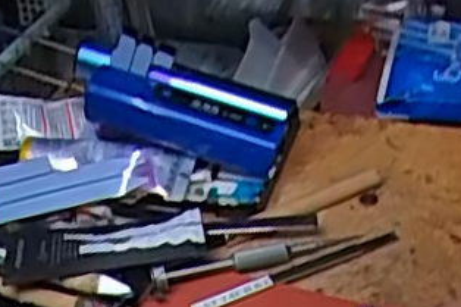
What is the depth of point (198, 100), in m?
0.577
